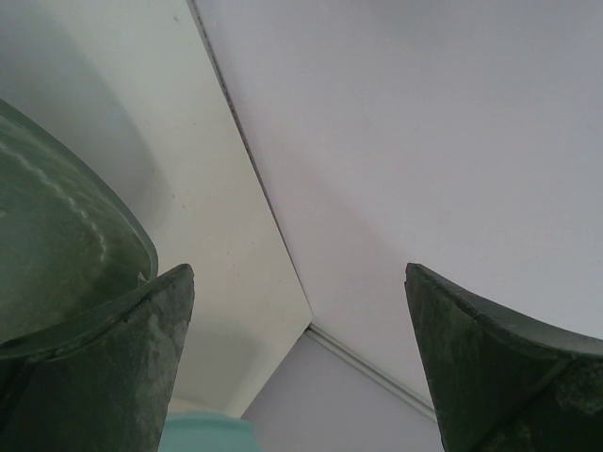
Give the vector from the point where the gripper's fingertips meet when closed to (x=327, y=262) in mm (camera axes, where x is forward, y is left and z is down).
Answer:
(465, -41, 41)

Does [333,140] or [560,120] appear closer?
[560,120]

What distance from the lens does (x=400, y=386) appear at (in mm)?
889

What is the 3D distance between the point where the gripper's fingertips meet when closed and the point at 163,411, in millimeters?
68

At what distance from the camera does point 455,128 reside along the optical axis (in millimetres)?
266

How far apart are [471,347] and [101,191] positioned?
0.271 metres

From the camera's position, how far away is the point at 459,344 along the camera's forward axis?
0.323 feet

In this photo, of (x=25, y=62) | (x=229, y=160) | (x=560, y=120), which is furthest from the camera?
(x=229, y=160)

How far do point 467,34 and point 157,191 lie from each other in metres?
0.318

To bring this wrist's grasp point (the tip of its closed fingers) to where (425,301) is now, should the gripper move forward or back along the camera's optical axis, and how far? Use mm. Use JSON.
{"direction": "back", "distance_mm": 24}

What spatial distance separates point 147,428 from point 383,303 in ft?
1.716

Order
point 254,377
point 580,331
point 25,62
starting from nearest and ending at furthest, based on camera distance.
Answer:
point 25,62
point 580,331
point 254,377

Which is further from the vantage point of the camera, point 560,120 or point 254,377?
point 254,377

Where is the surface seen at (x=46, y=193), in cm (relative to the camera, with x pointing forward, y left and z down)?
(29.7, 21.1, -2.7)

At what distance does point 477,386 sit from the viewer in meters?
0.089

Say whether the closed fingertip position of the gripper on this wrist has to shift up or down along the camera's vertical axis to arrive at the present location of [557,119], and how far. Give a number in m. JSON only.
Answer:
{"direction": "up", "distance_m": 0.083}

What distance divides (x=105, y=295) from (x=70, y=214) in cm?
8.6

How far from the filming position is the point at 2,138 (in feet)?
0.835

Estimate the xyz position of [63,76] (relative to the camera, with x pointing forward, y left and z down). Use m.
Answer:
(0.276, 0.183, -0.114)

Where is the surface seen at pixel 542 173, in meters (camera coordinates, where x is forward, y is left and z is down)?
(0.249, -0.163, -0.036)

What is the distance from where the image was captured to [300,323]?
35.03 inches

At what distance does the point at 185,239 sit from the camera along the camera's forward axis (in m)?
0.454

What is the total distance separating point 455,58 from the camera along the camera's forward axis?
0.228m

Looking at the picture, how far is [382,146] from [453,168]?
0.212ft

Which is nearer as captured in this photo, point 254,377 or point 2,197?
point 2,197

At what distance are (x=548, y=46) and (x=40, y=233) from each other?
0.385 meters

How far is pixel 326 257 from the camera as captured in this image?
0.600m
